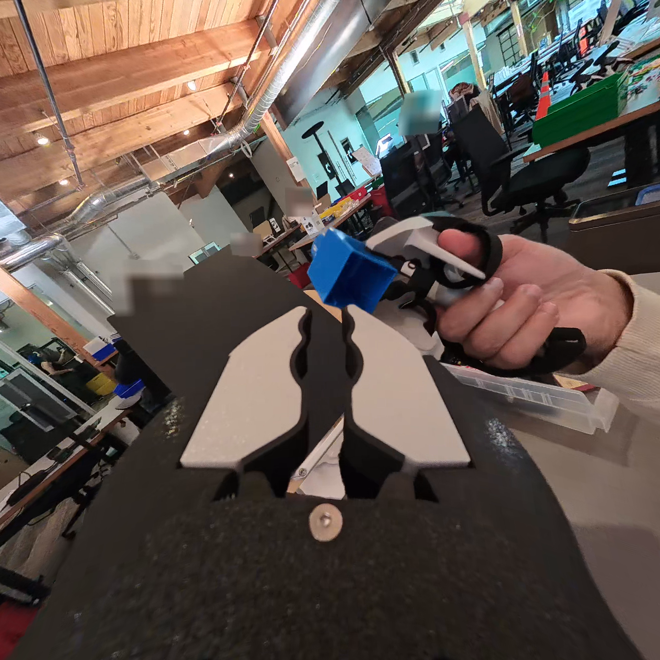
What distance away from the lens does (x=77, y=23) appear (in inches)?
102.01

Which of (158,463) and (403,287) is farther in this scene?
(403,287)

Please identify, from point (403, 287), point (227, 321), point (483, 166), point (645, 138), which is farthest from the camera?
point (483, 166)

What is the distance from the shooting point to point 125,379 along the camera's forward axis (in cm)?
161.7

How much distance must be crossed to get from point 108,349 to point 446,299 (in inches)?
157.19

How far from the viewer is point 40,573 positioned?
7.008 ft

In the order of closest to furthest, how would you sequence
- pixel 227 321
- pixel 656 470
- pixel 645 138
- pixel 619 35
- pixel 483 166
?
1. pixel 656 470
2. pixel 227 321
3. pixel 645 138
4. pixel 483 166
5. pixel 619 35

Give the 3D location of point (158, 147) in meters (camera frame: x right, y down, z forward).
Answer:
(-2.979, -3.176, 4.814)

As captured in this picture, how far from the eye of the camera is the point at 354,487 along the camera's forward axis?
0.472 meters

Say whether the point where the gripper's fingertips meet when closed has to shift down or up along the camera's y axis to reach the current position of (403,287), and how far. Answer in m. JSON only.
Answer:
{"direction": "up", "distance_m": 0.023}

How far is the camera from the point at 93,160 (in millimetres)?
3953

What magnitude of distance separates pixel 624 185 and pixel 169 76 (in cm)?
476.3

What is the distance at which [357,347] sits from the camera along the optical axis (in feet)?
0.323

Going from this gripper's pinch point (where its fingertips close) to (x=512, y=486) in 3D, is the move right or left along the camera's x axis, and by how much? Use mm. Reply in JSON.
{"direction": "right", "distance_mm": 39}

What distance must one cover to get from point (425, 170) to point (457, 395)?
12.138 ft

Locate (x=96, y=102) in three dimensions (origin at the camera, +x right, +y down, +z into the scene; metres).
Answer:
(-2.553, -2.478, 3.022)

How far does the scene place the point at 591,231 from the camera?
1264mm

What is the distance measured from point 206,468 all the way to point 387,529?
4.0cm

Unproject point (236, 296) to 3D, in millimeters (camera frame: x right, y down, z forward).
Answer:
(-183, -67, 544)

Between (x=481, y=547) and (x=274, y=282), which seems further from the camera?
(x=274, y=282)

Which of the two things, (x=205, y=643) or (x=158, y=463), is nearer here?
(x=205, y=643)

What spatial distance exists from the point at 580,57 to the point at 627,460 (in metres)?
5.792

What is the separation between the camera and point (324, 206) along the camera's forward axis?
416.7 cm

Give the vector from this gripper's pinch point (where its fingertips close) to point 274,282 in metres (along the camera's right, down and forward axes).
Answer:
(-0.111, -0.087, 0.422)

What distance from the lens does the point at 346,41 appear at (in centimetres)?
378.7

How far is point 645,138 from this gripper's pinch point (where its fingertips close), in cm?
183.2

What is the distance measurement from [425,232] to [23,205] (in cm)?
605.6
